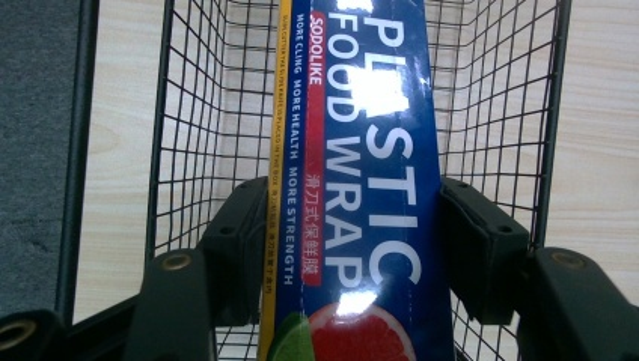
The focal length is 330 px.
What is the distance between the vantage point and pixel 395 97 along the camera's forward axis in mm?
97

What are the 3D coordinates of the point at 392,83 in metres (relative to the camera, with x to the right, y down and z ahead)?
(0.022, -0.029, 0.098)

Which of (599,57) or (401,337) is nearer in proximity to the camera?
(401,337)

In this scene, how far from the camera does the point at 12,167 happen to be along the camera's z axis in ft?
2.642

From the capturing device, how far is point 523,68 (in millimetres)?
203

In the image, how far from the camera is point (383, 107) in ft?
0.315

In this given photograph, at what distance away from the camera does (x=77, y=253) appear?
0.078 m

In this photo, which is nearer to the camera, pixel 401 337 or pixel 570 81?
pixel 401 337

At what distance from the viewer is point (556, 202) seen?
0.209 meters

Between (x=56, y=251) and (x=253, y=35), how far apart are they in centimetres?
92.4

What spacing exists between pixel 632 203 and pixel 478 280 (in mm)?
221

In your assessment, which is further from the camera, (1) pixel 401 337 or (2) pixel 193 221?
(2) pixel 193 221

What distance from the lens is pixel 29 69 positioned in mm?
797

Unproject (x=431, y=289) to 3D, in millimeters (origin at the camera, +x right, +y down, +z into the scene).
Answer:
(26, 26, 77)

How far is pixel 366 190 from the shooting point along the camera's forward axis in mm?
85

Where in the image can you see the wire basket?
[166, 151]

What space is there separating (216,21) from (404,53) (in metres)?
0.138

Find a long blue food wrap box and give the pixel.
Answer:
(354, 187)

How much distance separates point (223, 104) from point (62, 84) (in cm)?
85.9
